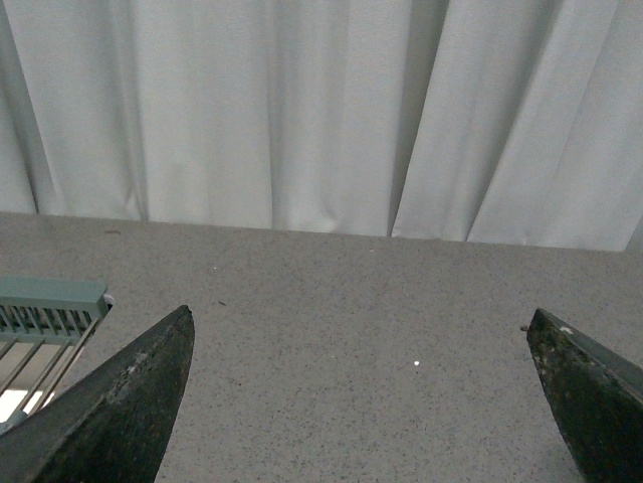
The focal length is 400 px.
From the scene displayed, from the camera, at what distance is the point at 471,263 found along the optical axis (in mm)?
606

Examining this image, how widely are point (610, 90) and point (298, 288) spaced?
1.615 feet

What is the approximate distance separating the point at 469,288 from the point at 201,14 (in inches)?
19.78

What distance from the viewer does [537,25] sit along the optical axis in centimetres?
50.2

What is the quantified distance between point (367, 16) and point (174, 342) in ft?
1.702

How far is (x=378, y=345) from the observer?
46.0 cm

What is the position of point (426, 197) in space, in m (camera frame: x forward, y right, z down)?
(0.623, 0.163, -0.077)

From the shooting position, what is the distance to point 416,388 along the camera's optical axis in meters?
0.413

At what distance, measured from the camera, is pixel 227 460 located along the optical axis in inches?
13.42

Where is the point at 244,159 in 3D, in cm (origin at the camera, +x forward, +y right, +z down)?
(60.4, -11.5, -13.2)

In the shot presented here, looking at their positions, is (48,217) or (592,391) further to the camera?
(48,217)

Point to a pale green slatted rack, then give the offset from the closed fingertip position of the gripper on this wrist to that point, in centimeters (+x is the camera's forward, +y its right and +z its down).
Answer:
[45,313], offset (36.7, -33.4, 5.6)

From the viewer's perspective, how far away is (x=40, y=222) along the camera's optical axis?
630 mm

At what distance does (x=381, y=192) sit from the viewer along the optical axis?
62.4 cm

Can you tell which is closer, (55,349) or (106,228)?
(55,349)

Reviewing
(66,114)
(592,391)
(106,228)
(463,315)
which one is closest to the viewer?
(592,391)

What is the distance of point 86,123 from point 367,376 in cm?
53.1

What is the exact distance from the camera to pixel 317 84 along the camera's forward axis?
0.543 metres
